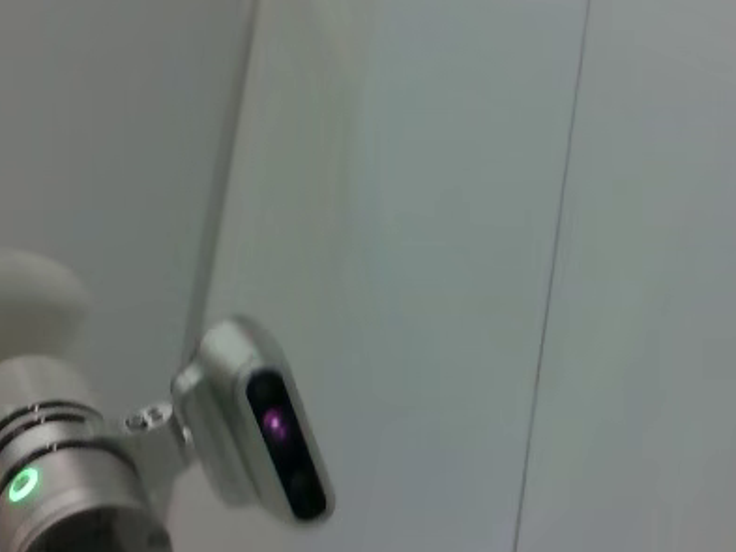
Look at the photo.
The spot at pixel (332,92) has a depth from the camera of 128 centimetres.
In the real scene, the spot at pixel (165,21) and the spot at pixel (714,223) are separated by 113 centimetres, point to point.
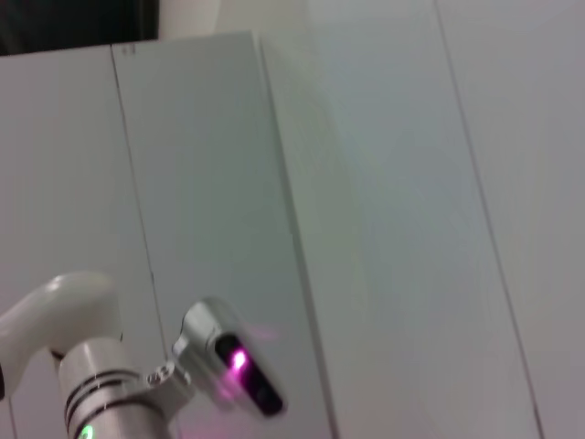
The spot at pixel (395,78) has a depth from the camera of 76 centimetres.
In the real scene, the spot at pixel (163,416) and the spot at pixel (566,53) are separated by 43 centimetres, point to point.
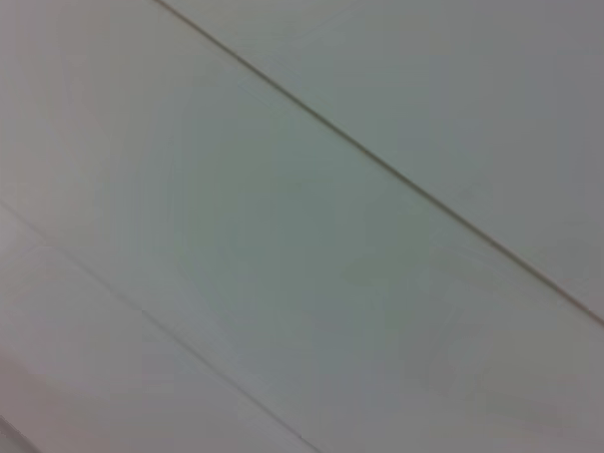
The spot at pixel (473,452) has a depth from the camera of 56 centimetres.
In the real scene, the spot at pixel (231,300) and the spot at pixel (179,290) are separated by 7 centimetres, point to point.
